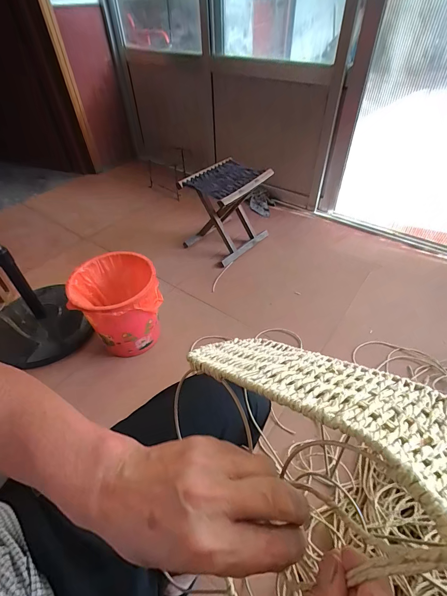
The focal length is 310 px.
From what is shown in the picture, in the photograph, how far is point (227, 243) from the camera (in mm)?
1375

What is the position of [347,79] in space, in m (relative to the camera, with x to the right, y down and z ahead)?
(0.482, -0.852, 1.200)

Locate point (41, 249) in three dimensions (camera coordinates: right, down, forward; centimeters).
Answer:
(-84.3, -22.4, 142.3)

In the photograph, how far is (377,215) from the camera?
178.8 centimetres

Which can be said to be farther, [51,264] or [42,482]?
[51,264]

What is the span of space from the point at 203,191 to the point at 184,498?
3.850 feet

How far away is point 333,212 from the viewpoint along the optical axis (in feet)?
5.130

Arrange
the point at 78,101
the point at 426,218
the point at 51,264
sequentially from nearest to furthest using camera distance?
the point at 78,101
the point at 51,264
the point at 426,218

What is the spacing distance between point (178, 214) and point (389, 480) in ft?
4.564

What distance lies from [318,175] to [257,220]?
0.358 metres

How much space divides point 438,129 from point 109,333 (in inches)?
64.85

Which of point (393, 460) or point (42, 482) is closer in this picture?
point (393, 460)

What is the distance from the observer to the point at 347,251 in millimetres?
1335

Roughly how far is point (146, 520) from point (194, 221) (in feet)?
4.965

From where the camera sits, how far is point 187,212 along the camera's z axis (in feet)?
5.293

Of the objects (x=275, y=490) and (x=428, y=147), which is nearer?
(x=275, y=490)

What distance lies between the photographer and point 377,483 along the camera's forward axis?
706 mm

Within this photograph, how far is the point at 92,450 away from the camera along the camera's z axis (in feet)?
0.801

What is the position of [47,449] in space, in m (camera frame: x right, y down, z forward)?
(-0.141, 0.121, 0.246)

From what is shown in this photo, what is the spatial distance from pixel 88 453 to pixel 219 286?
1.025 meters

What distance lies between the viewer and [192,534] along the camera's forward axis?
17.7cm

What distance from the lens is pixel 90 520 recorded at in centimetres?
22.5

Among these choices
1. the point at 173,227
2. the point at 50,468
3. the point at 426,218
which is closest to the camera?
the point at 50,468
